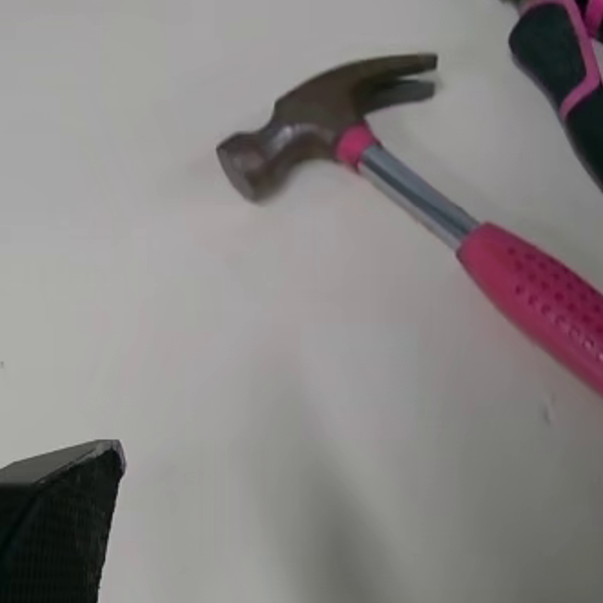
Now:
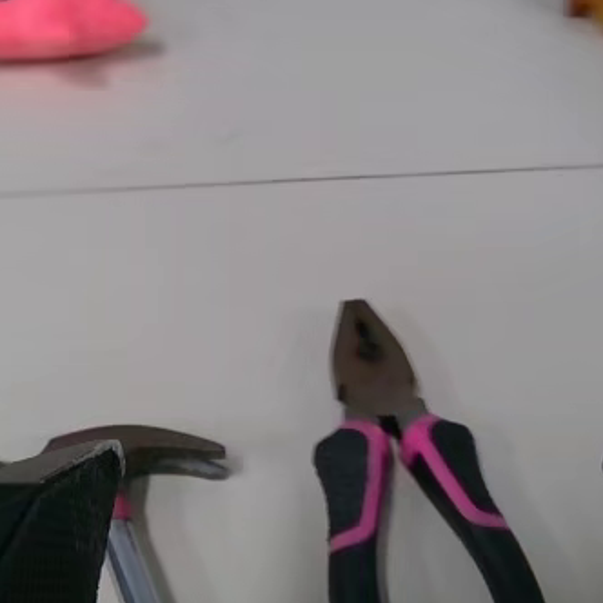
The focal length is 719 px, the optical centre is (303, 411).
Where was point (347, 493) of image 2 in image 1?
[562, 55]
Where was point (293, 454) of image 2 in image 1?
[488, 59]
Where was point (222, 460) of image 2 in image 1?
[432, 73]
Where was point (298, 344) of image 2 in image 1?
out of view
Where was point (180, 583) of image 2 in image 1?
[448, 177]
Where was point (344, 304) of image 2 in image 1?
out of view
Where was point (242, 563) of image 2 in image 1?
[490, 147]
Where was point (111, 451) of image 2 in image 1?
on the gripper
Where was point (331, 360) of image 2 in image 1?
out of view
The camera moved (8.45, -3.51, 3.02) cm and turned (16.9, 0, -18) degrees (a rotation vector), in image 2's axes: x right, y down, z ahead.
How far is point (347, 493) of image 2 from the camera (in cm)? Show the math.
Match in image 1: (562, 55)
Lens distortion: small
Corrected for the turn = (562, 55) rotated by (-16.9, 0, 18) degrees = (601, 375)
Disparity in x = 601 - 347 = 254 px
Pixels from centre = 601 - 303 = 298 px
Depth = (focal length · move right - pixels from centre · move ahead) / disparity = (719 · 8.45 - 298 · 3.02) / 254 = (6075.55 - 899.96) / 254 = 5175.59 / 254 = 20.4 cm
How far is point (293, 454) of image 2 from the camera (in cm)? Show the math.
Match in image 1: (488, 59)
Lens distortion: small
Corrected for the turn = (488, 59) rotated by (-16.9, 0, 18) degrees = (534, 358)
Disparity in x = 534 - 293 = 241 px
Pixels from centre = 534 - 303 = 231 px
Depth = (focal length · move right - pixels from centre · move ahead) / disparity = (719 · 8.45 - 231 · 3.02) / 241 = (6075.55 - 697.62) / 241 = 5377.93 / 241 = 22.3 cm
